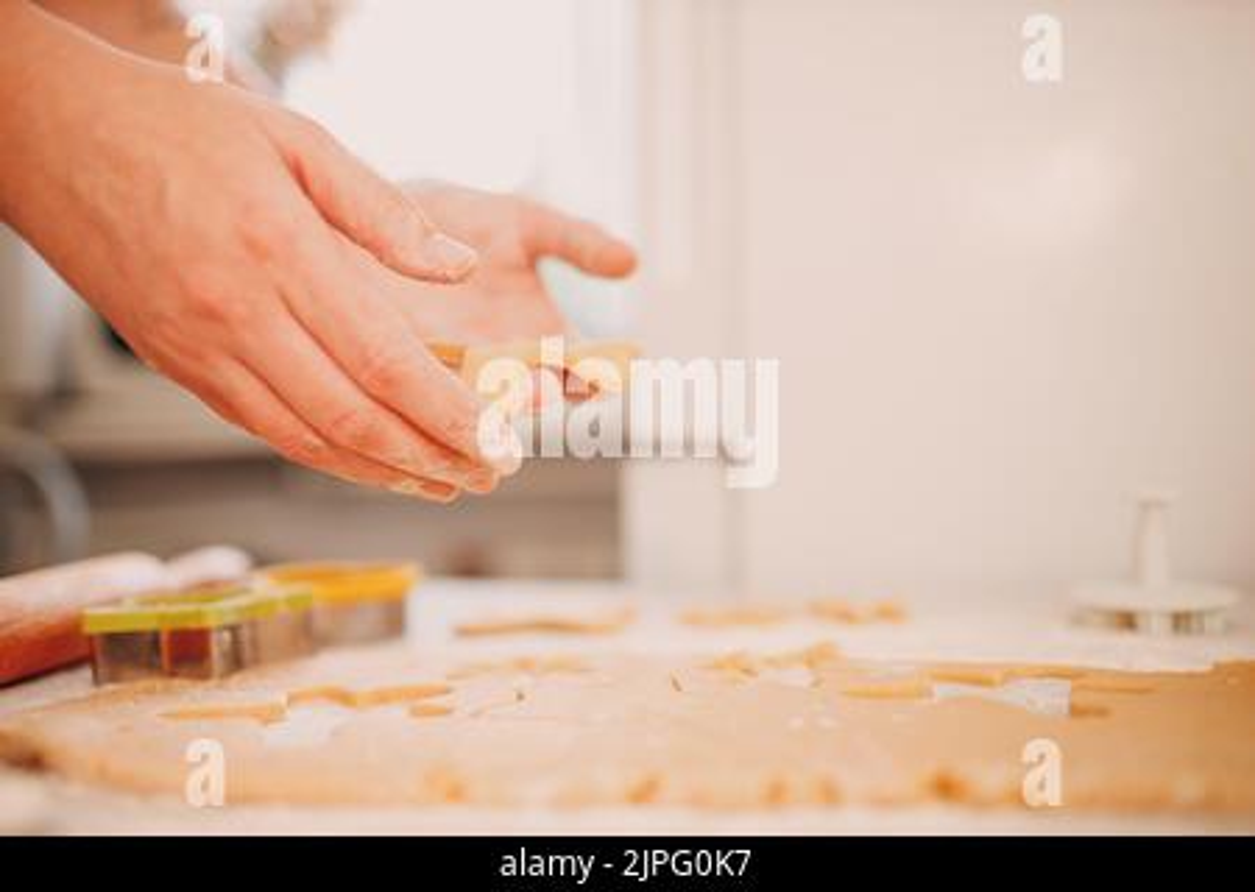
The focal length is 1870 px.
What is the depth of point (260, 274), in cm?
59.4
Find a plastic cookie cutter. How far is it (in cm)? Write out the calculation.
Pixel: (199, 631)
Edge pixels: (90, 645), (310, 620)
Size in pixels = √((310 - 90)² + (645 - 620)²) = 221 px
True size ≈ 7.5 cm
Depth = focal length × true size / size in pixels = 1870 × 7.5 / 221 = 63.5 cm
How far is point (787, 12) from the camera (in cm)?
81.8
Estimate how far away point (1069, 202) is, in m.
0.790
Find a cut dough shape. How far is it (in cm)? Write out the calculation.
Pixel: (548, 625)
Edge pixels: (455, 628), (634, 620)
Size in pixels = √((634 - 455)² + (628 - 620)²) = 179 px
True size ≈ 6.9 cm
Depth = focal length × true size / size in pixels = 1870 × 6.9 / 179 = 72.1 cm
